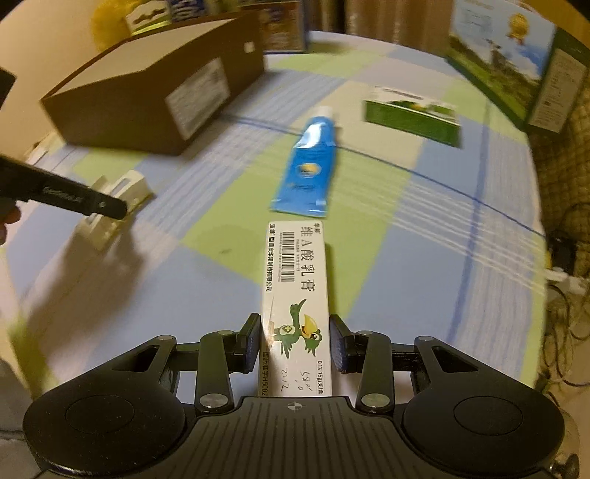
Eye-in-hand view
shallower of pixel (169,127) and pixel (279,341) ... pixel (279,341)
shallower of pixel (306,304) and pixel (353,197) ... pixel (306,304)
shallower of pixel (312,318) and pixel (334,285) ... pixel (312,318)
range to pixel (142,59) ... 8.5 inches
